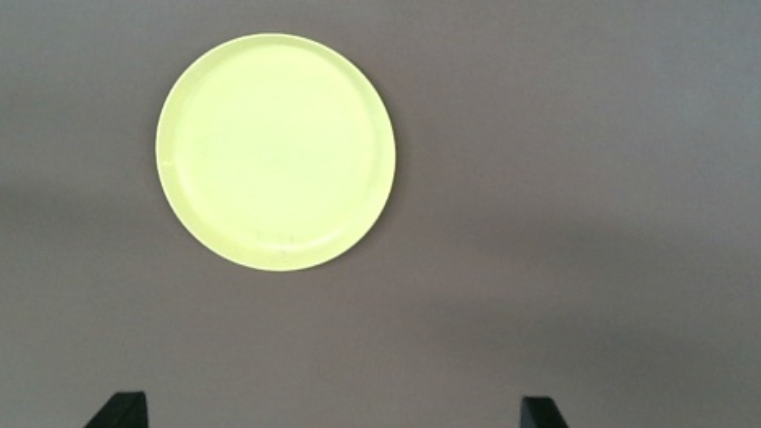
The yellow plate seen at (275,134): how far above or below the gripper axis, as the wrist camera sees it?

up 5.8 centimetres

How far to go forward till I'm level with the yellow plate?

34.7 centimetres

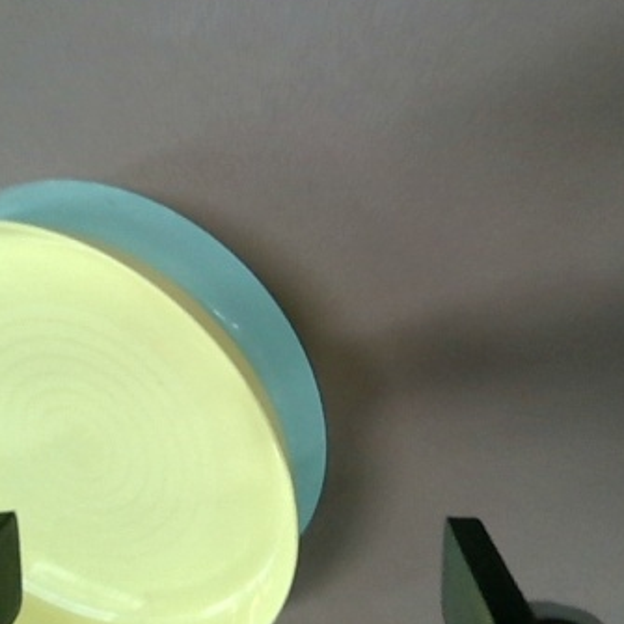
The yellow plate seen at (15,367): how far above or below the gripper axis, as the wrist camera sees it?

up 1.2 centimetres

How far to go forward till I'm level with the yellow plate?

10.7 centimetres

